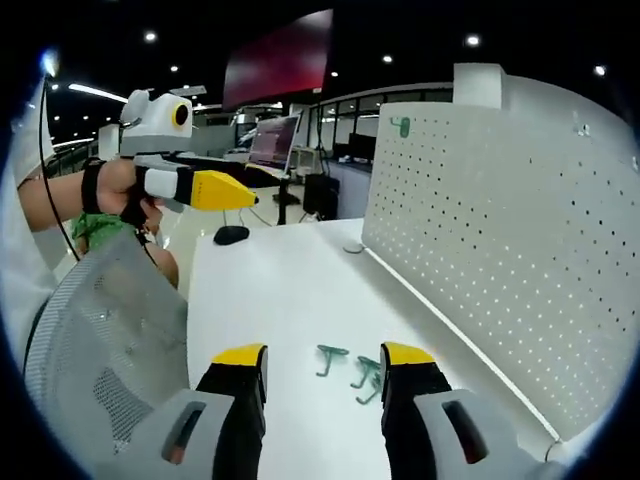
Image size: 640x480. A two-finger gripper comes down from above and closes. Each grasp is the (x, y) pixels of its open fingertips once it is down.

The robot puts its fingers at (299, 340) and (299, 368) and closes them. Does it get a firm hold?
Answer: No

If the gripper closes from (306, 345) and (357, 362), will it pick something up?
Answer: No

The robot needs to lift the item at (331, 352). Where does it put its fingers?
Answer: [[329, 365], [333, 345]]

